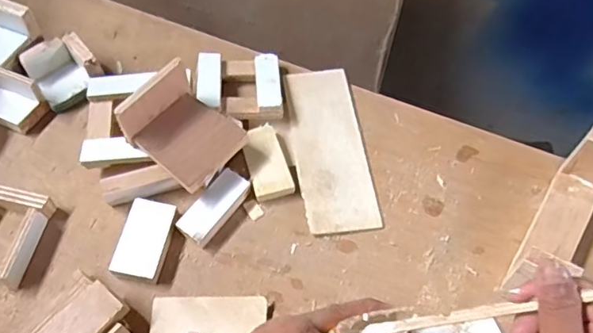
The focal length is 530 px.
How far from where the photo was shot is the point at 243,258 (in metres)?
0.497

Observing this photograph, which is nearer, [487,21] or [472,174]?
[472,174]

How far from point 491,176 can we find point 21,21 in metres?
0.525

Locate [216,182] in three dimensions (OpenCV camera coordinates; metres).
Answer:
(-0.079, 0.016, 0.519)

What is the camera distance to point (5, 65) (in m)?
0.564

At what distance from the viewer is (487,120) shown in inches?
38.08

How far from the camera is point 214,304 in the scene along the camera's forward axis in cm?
46.8

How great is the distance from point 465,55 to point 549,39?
122 millimetres

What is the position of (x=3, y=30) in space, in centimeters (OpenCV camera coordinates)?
(-33.0, -15.3, 57.8)

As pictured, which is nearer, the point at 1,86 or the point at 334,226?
the point at 334,226

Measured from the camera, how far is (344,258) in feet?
1.634

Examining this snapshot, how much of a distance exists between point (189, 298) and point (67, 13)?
41.3cm

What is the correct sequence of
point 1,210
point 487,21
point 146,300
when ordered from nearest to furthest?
point 146,300 < point 1,210 < point 487,21

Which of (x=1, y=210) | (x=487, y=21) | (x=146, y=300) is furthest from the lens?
(x=487, y=21)

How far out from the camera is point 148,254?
479mm

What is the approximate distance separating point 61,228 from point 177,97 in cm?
17.7

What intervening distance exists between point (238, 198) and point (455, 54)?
21.20 inches

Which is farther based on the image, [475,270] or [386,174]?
[386,174]

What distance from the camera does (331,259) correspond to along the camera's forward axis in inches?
19.56

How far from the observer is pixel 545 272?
319mm

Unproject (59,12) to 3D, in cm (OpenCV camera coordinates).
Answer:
(-30.4, -19.7, 66.1)

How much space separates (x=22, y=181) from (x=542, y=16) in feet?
2.412

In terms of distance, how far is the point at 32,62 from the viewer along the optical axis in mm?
573
